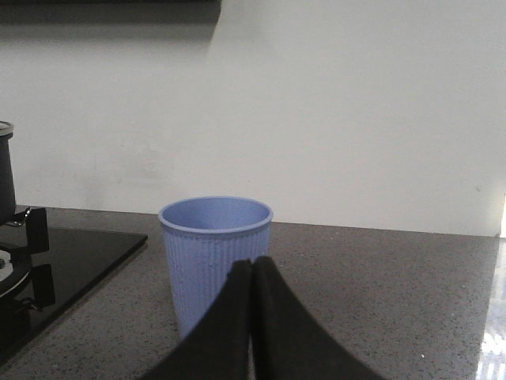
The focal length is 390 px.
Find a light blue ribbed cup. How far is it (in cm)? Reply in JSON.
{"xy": [215, 262], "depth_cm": 24.9}
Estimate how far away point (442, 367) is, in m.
0.281
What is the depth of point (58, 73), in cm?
58.8
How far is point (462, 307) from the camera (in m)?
0.361
